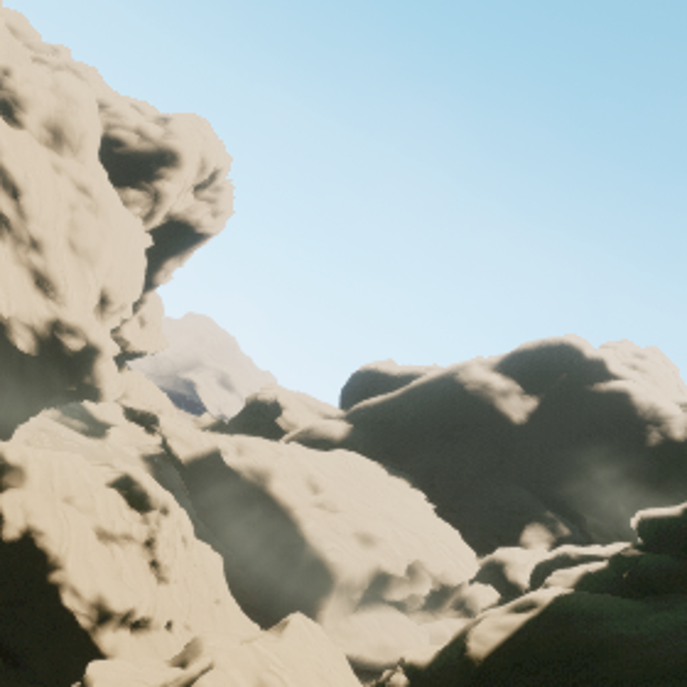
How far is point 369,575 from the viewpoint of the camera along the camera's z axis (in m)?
71.1

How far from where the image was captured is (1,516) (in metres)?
37.0

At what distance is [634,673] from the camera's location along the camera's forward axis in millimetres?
29640

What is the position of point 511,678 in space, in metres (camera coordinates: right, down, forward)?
(6.96, 14.24, 32.33)

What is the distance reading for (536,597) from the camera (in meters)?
38.3

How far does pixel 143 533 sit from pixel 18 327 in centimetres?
3704

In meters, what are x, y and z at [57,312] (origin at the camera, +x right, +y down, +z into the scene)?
(-28.26, -2.63, 75.58)

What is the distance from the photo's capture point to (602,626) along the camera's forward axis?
33.8 meters

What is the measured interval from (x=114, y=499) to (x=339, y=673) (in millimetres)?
17952

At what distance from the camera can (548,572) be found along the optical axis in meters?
51.6

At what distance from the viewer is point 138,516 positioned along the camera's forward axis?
142 feet

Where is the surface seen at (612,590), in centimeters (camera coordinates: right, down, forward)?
(1438, 1362, 4263)

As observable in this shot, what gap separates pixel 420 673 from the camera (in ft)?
133

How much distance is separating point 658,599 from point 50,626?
30610 millimetres

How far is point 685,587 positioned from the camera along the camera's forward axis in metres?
40.4
